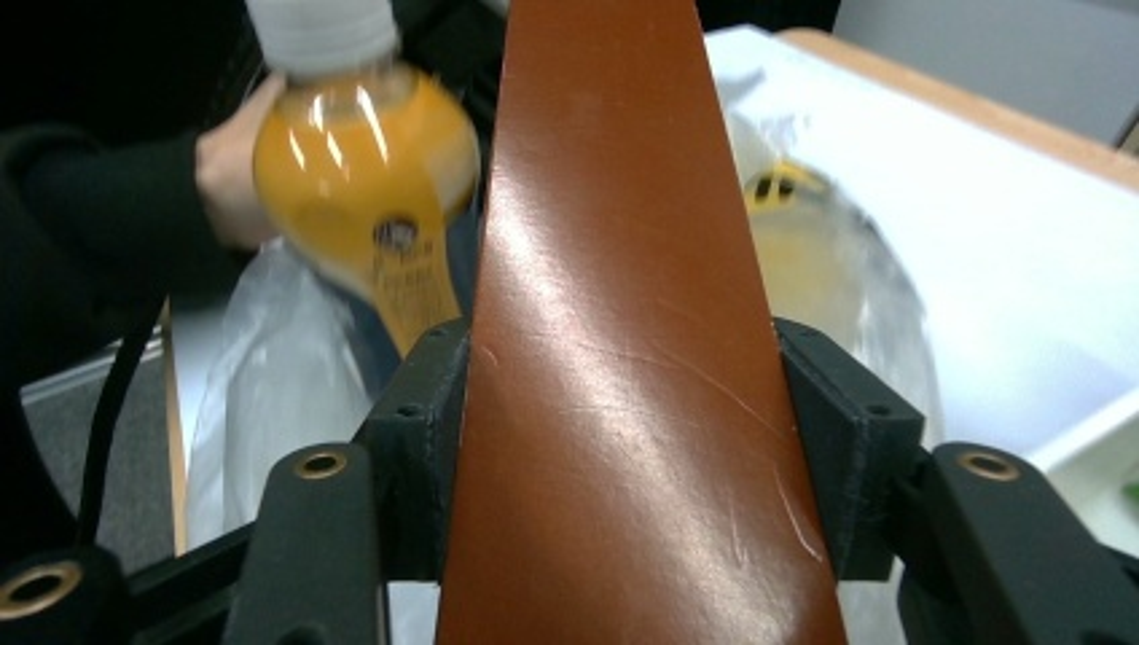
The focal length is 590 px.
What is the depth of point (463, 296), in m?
0.177
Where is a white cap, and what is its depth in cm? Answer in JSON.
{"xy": [321, 36], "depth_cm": 12.5}
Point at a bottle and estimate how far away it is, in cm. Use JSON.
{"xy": [366, 151], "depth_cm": 13.7}
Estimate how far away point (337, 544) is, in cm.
5.5
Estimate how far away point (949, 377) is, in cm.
24.4
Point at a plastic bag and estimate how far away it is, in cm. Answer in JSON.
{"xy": [307, 358], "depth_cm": 25.8}
